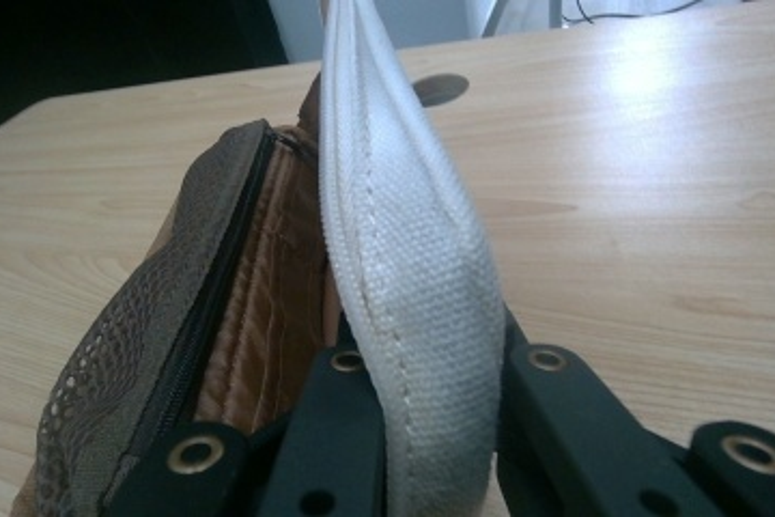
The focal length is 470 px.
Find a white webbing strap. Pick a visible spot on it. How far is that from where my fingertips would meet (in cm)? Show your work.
Where the fingertips would meet: pixel (417, 285), depth ≈ 11.2 cm
White webbing strap: pixel (407, 246), depth ≈ 7.2 cm
Forward = object depth - fingertip depth = 7.2 - 11.2 = -4.0 cm
Right of the fingertips ≈ -0.5 cm
Down from the fingertips ≈ -0.8 cm
Total distance = √(forward² + right² + down²) = √((-4.0)² + (-0.5)² + (-0.8)²) = 4.1 cm
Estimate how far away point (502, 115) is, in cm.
29.5
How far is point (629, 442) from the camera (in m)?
0.056
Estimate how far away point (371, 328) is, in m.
0.068
